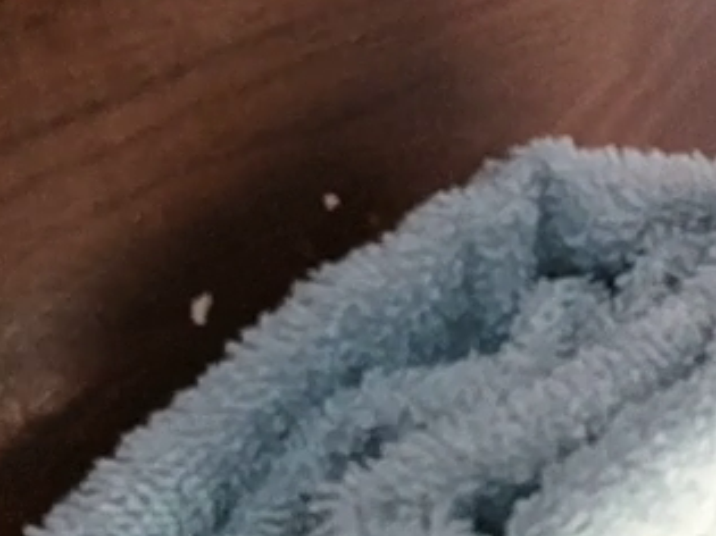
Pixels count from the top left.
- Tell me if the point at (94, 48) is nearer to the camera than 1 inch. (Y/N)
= N.
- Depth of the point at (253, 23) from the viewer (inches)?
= 3.2
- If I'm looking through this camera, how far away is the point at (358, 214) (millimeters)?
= 95
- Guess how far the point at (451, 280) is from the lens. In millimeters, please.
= 90
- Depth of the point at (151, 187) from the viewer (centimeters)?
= 7.4
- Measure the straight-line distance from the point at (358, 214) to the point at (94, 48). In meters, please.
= 0.040
